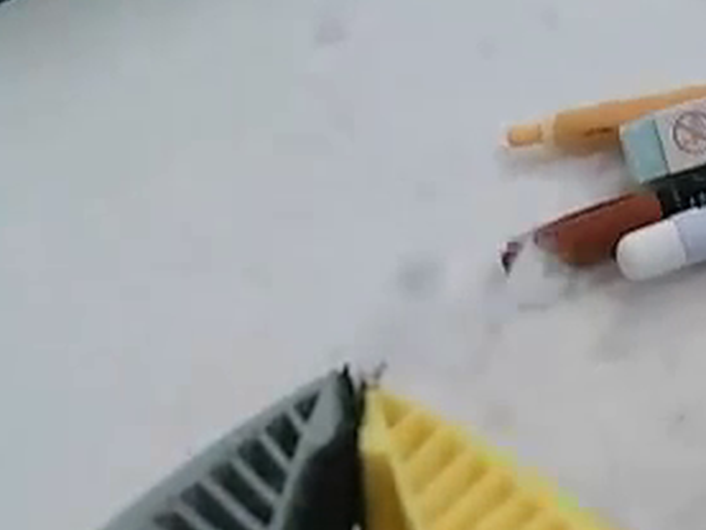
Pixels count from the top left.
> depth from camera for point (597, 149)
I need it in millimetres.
307 mm
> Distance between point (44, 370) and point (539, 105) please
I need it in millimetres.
159 mm
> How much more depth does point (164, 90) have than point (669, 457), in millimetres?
152 mm
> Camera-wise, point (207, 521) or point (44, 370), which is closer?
point (207, 521)
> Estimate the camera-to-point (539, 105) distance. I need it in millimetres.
327 mm
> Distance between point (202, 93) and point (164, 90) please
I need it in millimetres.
16 mm
